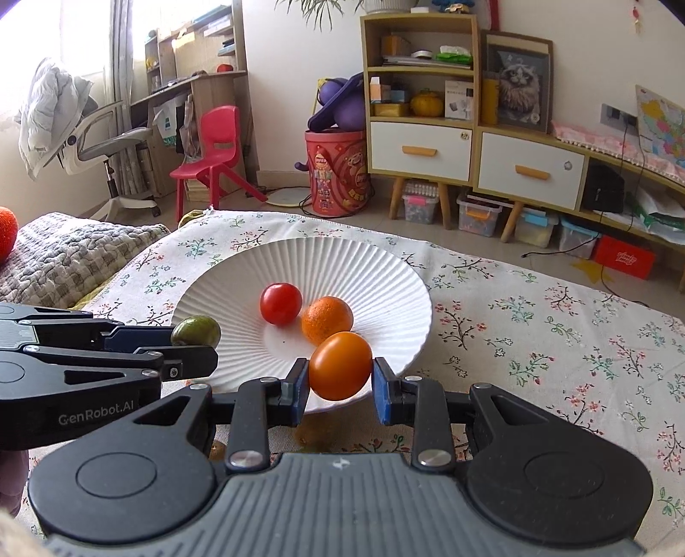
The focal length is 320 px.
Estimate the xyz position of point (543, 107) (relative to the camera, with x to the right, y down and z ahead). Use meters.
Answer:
(0.767, -0.694, 0.868)

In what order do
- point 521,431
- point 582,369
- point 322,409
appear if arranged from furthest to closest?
point 582,369 → point 322,409 → point 521,431

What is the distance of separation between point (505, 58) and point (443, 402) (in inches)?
51.30

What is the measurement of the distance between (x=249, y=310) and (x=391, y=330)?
0.13 meters

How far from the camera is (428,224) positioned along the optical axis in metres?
1.19

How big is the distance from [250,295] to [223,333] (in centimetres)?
5.5

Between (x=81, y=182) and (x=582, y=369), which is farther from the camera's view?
(x=81, y=182)

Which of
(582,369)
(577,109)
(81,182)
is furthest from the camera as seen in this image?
(81,182)

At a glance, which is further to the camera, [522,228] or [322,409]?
[522,228]

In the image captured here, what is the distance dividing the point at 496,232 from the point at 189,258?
1.07 meters

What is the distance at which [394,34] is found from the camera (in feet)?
3.05

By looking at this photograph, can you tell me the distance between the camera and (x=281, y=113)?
4.645 ft

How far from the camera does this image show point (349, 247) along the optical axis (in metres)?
0.32

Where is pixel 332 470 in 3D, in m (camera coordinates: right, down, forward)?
(-0.002, 0.034, 0.054)

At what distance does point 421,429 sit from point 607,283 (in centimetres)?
118.9

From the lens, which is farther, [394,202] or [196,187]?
[196,187]

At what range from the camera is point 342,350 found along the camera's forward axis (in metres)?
0.14

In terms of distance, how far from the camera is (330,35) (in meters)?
1.07

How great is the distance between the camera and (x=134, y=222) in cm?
147.0

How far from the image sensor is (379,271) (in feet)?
0.96

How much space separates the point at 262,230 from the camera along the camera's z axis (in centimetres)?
42.8

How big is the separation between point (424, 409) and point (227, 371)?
0.17 metres

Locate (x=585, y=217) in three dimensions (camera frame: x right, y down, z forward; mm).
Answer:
(832, -252, 824)
